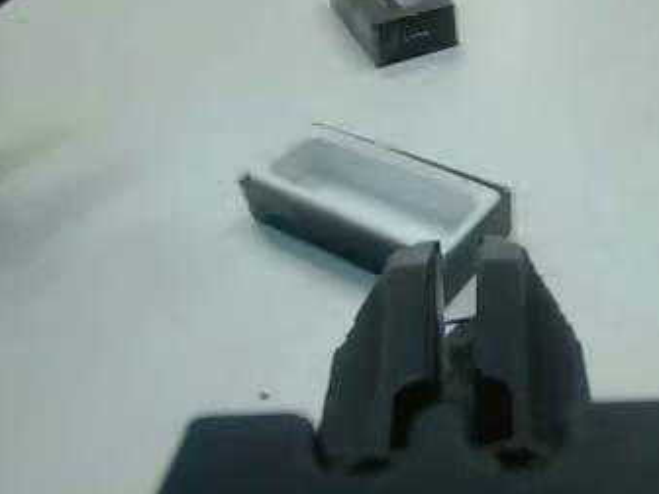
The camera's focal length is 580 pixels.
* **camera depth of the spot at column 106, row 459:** 19.7 cm.
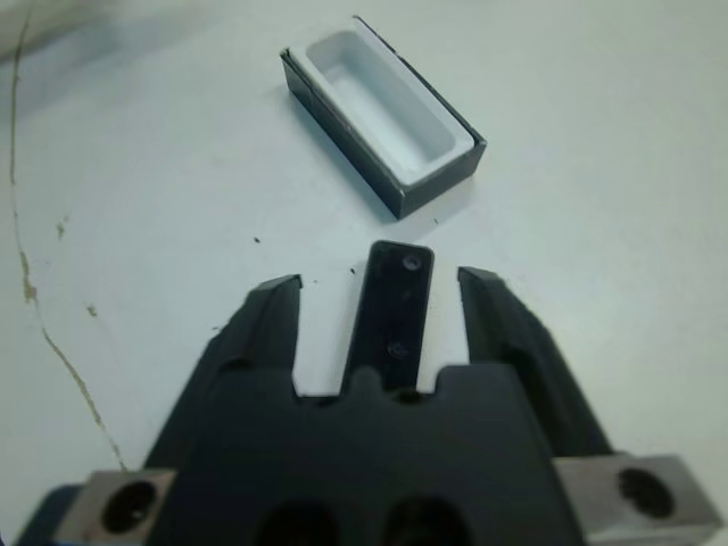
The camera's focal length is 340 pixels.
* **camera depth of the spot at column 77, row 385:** 13.9 cm.
